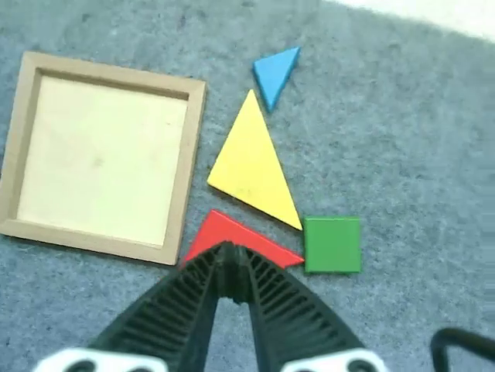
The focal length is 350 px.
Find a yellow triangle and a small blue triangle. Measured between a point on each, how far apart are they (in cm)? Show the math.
Yellow triangle: pixel (251, 167), depth ≈ 21.9 cm
Small blue triangle: pixel (275, 71), depth ≈ 22.1 cm
Offset across the image ≈ 6.2 cm
Depth offset = 22.1 − 21.9 = 0.2 cm
Distance = √(offset across the image² + depth offset²) = √(6.2² + 0.2²) = 6.2 cm
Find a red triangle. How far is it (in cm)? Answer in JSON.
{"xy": [224, 233], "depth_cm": 21.8}
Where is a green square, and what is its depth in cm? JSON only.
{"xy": [332, 244], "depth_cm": 21.6}
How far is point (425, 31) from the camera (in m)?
0.23
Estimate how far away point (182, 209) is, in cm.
21.9
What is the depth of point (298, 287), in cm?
10.2
